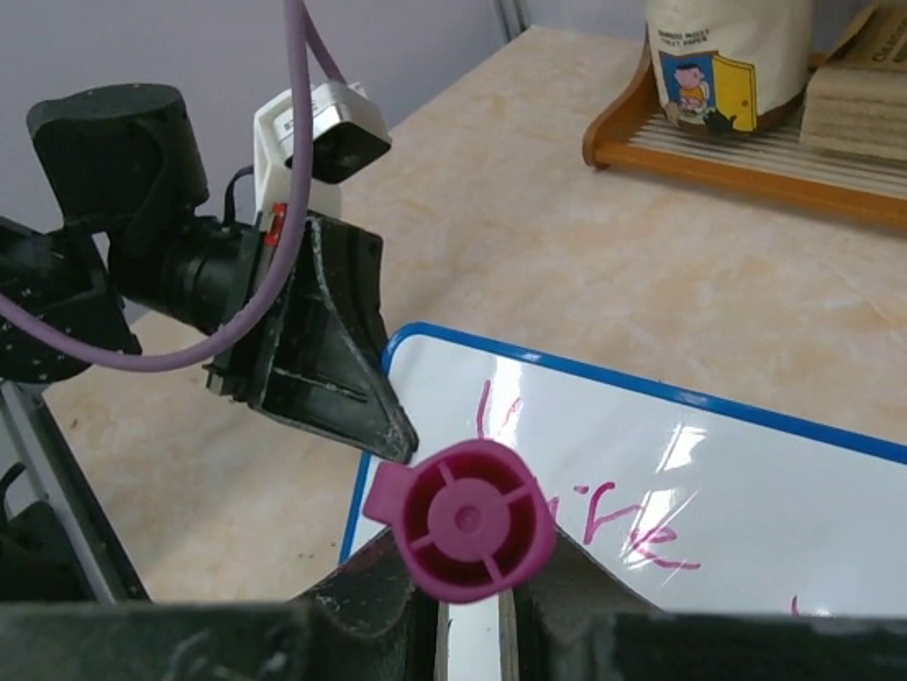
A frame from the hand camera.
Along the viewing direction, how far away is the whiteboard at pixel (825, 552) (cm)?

21.3 centimetres

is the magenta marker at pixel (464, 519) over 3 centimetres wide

no

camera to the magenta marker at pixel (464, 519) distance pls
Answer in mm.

75 millimetres

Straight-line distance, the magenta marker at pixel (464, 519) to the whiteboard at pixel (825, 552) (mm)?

183 millimetres

